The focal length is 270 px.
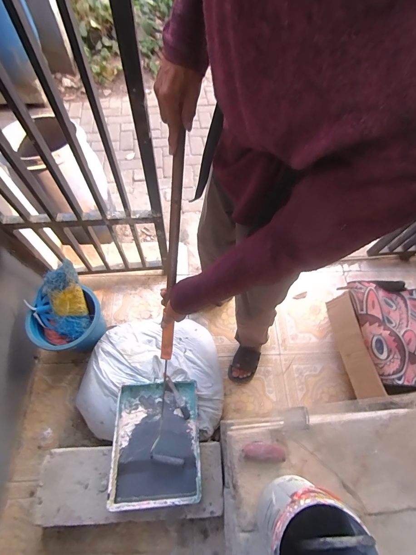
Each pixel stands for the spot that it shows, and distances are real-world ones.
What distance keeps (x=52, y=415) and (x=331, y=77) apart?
131.6cm

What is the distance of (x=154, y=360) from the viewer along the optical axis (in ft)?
3.429

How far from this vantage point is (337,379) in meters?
1.186

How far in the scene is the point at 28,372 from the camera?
108.6 cm

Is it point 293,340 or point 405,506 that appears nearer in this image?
point 405,506

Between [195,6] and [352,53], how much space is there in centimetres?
31.9

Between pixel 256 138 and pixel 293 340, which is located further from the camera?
pixel 293 340

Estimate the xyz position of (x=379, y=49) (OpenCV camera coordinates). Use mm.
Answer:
(93, -123, 146)

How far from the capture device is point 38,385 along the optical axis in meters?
1.092

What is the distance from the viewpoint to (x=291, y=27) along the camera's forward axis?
0.175 m

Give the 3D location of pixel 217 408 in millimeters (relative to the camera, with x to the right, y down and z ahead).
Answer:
(36, 505, 1041)

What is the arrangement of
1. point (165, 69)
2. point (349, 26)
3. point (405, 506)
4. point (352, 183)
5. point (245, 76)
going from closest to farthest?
point (349, 26)
point (352, 183)
point (245, 76)
point (165, 69)
point (405, 506)

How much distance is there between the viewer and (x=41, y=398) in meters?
1.080

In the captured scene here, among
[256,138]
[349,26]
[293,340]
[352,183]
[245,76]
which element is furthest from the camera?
[293,340]

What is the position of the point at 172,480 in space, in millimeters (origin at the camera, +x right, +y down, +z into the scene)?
(-118, 683, 905)

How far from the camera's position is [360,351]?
1.042 meters

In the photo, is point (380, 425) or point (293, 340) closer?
point (380, 425)

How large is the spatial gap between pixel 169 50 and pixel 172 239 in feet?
0.989

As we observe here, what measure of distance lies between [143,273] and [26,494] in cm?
93.4

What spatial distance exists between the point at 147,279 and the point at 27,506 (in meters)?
0.938

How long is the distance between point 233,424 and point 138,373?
1.294ft

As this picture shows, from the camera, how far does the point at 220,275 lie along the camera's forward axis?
463 millimetres

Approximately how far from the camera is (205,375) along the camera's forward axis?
106.7cm
